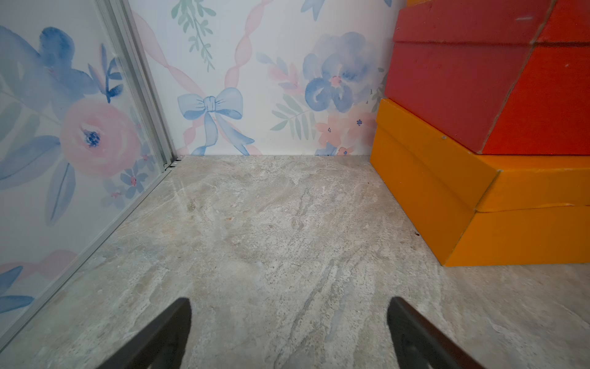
the bottom orange box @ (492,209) left/right of gripper = right
the bottom orange box depth = 7.3 in
